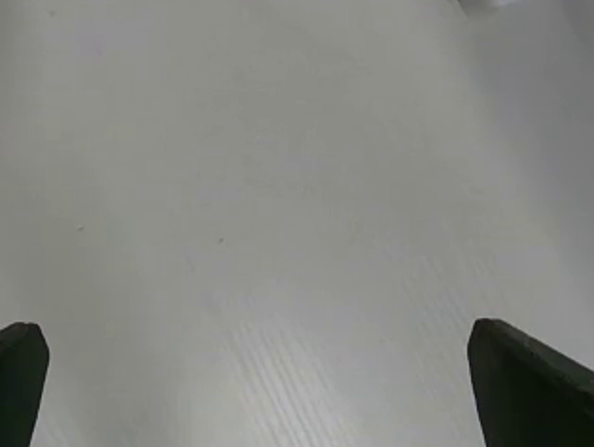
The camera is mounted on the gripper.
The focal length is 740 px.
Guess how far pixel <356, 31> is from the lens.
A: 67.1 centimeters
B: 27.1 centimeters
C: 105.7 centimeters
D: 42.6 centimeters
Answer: D
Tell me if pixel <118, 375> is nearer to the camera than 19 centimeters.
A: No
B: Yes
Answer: A
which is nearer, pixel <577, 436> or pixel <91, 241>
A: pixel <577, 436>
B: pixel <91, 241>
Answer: A
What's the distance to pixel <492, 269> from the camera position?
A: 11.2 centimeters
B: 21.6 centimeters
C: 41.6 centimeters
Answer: C
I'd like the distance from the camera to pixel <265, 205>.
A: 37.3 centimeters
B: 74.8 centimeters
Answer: A
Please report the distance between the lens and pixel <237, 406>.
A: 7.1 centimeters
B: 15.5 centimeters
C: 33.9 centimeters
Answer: C
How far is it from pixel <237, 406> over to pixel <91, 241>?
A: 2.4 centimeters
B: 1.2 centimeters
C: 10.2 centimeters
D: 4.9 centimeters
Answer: C
